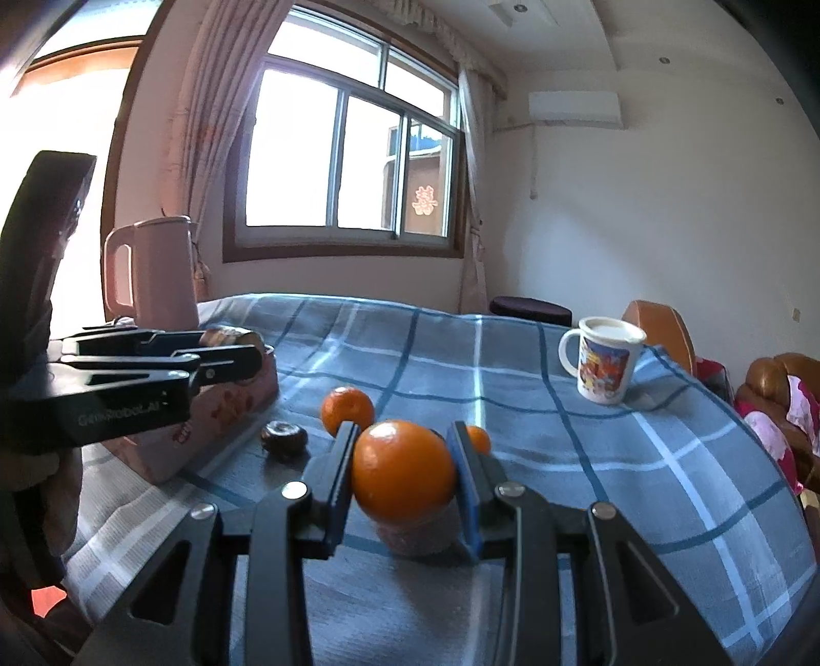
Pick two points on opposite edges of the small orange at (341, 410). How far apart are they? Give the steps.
Actual size: about 4.6 cm
Endpoints: (320, 415), (372, 404)
Size in pixels = sqrt((372 - 320)^2 + (415 - 404)^2) = 53 px
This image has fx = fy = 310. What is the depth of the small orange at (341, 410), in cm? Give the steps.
Depth = focal length * actual size / size in pixels = 310 * 4.6 / 53 = 26.9 cm
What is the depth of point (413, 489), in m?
0.08
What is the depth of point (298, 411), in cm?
30.2
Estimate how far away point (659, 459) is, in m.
0.22
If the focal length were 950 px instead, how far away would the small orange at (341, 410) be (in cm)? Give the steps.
Depth = focal length * actual size / size in pixels = 950 * 4.6 / 53 = 82.5 cm
